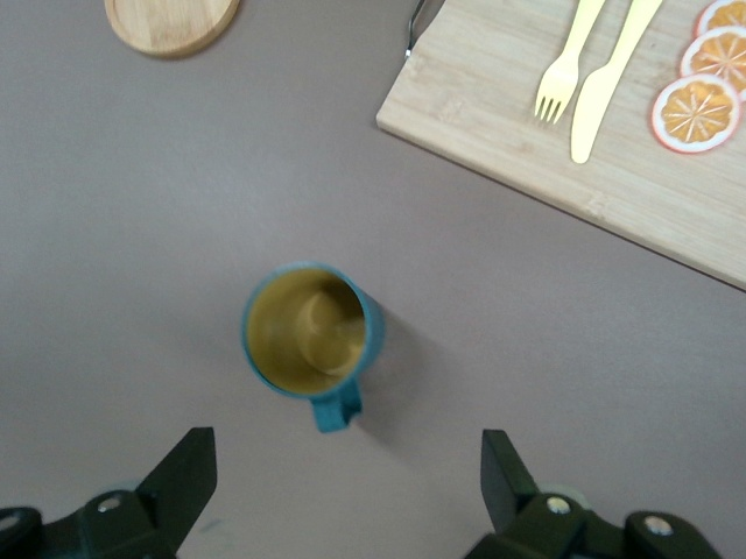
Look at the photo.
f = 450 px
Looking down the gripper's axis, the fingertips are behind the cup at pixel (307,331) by 21.0 cm.
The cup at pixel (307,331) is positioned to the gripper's left.
